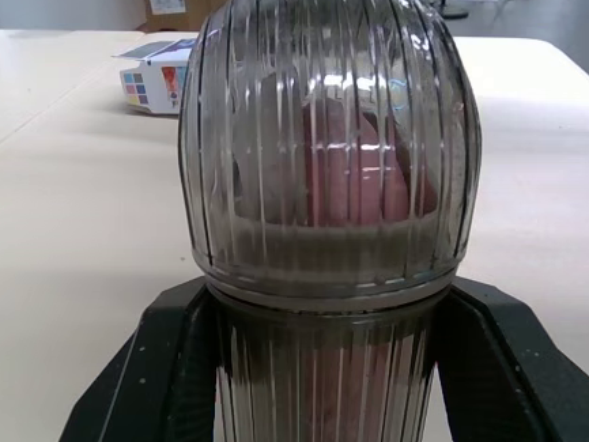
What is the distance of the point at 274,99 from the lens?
0.248ft

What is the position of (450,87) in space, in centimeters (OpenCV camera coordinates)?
(2.3, -1.9, 8.0)

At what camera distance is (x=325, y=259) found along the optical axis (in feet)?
0.245

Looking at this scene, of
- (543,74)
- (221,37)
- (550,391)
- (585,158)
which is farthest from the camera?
(543,74)

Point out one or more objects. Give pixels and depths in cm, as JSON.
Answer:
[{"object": "ribbed plastic soap case", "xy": [327, 264], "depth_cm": 7.5}]

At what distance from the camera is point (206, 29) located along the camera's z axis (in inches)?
3.44

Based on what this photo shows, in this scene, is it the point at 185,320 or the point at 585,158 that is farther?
the point at 585,158

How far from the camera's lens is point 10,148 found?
0.327 m

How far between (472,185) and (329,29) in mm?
31

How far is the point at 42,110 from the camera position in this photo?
0.384 metres

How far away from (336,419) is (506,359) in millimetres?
32

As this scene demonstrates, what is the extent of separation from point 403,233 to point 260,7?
1.60 inches

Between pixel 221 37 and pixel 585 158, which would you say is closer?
pixel 221 37

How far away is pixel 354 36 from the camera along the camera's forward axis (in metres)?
0.079

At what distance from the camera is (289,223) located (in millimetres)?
74

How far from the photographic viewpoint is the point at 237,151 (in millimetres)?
76

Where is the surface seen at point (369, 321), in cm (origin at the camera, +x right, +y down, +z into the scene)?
(1.1, 1.5, 7.8)
